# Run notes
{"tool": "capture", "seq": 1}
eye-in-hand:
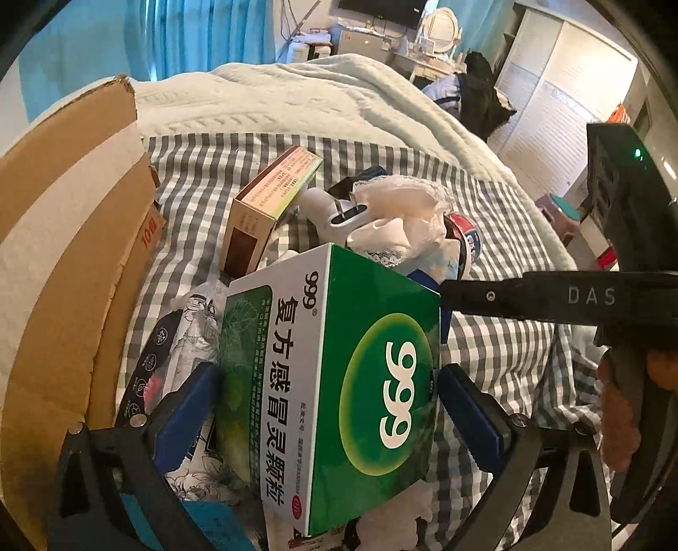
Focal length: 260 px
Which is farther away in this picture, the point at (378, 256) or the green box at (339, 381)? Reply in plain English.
Between the point at (378, 256) and the green box at (339, 381), the greater distance from the camera belongs to the point at (378, 256).

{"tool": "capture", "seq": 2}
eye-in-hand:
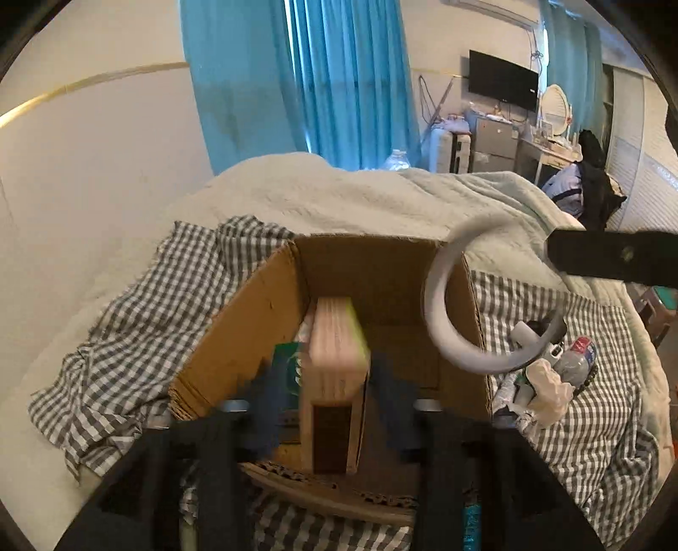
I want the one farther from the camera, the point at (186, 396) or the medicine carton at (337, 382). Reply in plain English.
Seen from the camera, of the point at (186, 396) and the medicine carton at (337, 382) the further one is the point at (186, 396).

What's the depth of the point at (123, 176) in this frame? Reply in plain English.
The camera sees the point at (123, 176) at a depth of 18.1 in.

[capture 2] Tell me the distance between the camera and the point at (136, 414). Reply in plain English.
Along the camera's viewing axis, the point at (136, 414) is 7.6 in out.

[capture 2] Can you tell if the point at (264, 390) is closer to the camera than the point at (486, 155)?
yes

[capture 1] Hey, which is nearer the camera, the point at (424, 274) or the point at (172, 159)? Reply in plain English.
Of the two, the point at (424, 274) and the point at (172, 159), the one nearest the camera is the point at (424, 274).

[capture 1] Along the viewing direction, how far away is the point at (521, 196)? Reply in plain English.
The point at (521, 196) sits 15.2 in from the camera.

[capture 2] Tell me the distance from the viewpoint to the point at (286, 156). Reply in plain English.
Along the camera's viewing axis, the point at (286, 156) is 31.1 in out.

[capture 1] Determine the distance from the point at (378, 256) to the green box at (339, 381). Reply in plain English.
Between the point at (378, 256) and the green box at (339, 381), the distance is 3.7 in.

